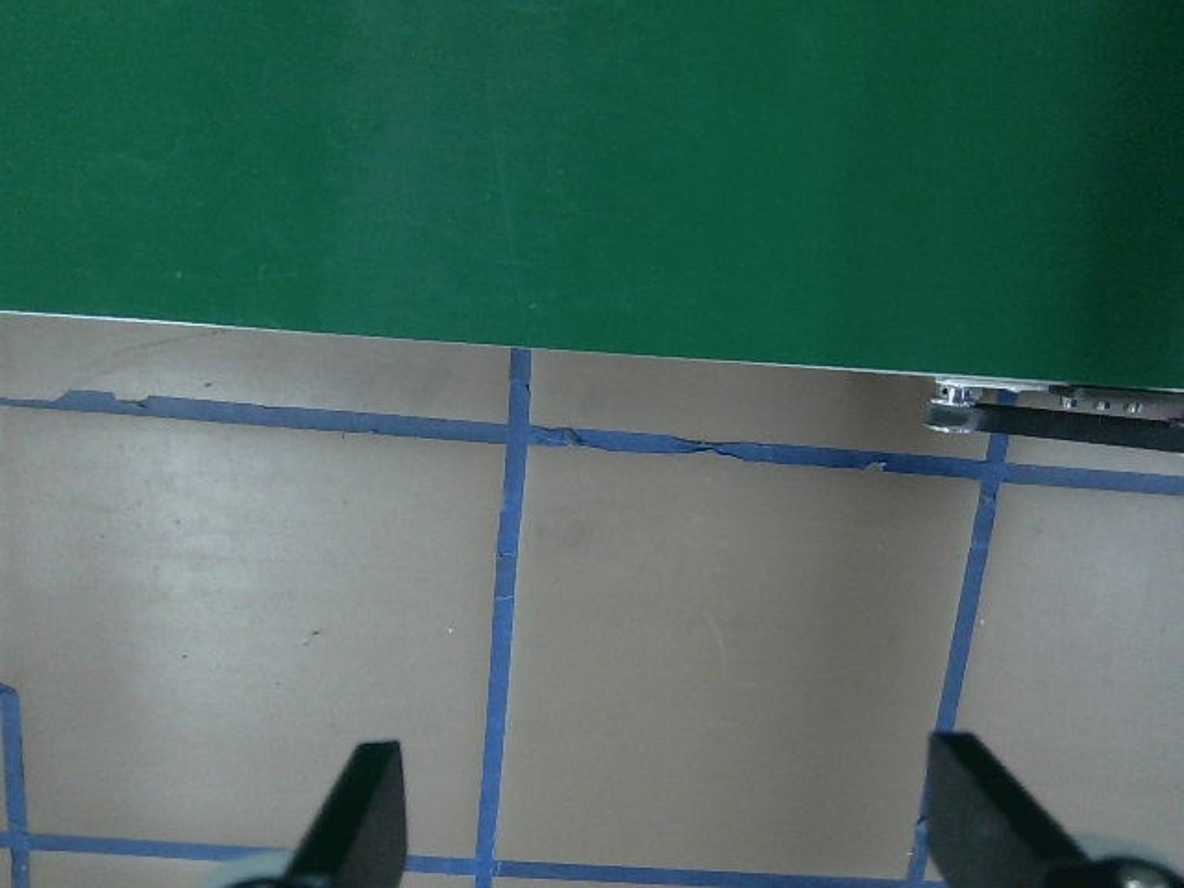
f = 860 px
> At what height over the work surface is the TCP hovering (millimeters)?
267 mm.
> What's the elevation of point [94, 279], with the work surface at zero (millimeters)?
74 mm.
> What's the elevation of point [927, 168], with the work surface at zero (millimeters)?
71 mm.
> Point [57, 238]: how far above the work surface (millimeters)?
74 mm.
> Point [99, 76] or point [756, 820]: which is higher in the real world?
Point [99, 76].
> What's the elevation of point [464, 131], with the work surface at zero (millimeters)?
72 mm.
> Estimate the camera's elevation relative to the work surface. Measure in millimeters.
410 mm.
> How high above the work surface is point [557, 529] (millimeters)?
0 mm.
